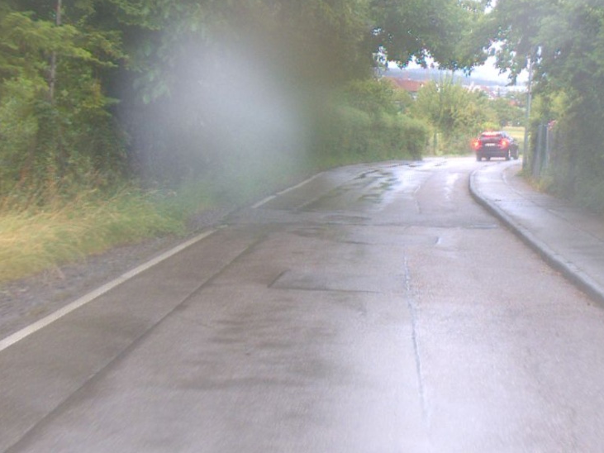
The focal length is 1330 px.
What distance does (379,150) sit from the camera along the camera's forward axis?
5433 cm

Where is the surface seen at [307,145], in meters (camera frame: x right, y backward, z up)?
(0.20, -44.13, 2.56)

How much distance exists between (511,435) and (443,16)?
32582mm

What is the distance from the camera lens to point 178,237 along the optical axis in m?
18.5

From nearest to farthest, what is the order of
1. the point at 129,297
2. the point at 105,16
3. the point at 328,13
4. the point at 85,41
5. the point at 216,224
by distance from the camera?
1. the point at 129,297
2. the point at 85,41
3. the point at 105,16
4. the point at 216,224
5. the point at 328,13

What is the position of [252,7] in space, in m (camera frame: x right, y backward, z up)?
(-0.69, -18.37, 2.86)

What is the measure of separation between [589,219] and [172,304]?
12.8m

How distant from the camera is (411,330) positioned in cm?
1068

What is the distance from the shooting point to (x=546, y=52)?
21.8 metres

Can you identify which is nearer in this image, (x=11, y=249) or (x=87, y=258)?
(x=11, y=249)

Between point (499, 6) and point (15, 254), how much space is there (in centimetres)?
1422

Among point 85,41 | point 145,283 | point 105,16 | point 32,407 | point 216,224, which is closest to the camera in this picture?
point 32,407

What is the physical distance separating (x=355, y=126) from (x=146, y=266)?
34071 mm

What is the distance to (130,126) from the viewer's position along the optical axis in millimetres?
20537

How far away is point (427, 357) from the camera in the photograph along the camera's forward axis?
9179 mm

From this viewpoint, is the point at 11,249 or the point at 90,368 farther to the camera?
the point at 11,249

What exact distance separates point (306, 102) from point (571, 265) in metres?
25.3

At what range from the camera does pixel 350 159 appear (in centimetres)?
4997

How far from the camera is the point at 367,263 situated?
633 inches

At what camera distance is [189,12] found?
18.9m

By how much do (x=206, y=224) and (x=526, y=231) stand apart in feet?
16.4

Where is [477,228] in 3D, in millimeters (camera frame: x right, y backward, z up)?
(2979, -22521, -37)

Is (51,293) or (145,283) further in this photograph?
(145,283)
